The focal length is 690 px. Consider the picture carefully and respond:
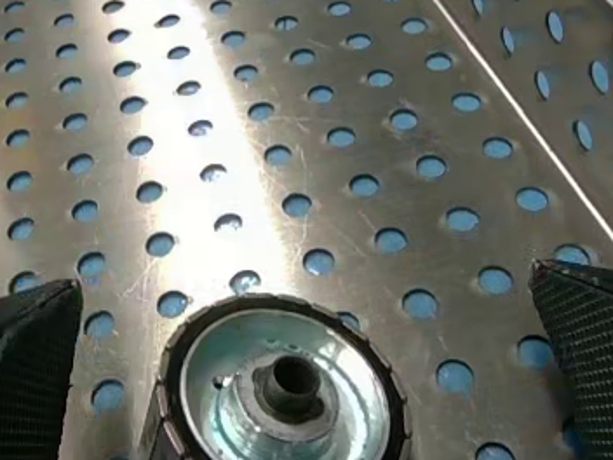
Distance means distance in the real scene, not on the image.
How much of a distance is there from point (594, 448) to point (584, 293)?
2.0 cm

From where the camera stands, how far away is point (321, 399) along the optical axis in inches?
3.93

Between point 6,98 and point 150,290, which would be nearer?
point 150,290

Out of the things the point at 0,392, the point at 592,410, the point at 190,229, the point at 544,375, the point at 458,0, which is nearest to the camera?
the point at 0,392

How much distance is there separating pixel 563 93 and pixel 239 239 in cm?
7.3

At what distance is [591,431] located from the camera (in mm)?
95

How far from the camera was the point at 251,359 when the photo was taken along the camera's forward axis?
4.06 inches

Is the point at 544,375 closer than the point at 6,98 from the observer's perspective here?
Yes

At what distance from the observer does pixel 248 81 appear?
0.17m

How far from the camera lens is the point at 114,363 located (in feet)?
0.43

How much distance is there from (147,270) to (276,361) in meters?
0.05

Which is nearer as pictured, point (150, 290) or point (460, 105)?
point (150, 290)

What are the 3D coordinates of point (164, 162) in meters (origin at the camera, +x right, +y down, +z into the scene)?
(-0.033, -0.016, 0.159)

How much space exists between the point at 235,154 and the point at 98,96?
0.04m

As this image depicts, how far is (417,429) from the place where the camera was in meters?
0.12

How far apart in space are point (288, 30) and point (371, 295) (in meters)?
0.08

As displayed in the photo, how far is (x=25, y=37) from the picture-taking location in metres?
0.19

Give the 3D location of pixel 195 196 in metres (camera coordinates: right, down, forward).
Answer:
(-0.025, -0.008, 0.153)

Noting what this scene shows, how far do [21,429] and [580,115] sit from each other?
116mm

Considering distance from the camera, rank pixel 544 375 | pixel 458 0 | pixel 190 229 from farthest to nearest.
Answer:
pixel 458 0, pixel 190 229, pixel 544 375

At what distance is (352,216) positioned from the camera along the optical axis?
14.7 centimetres

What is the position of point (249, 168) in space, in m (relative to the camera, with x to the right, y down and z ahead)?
(-0.013, -0.014, 0.156)

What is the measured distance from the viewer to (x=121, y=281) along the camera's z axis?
140 millimetres
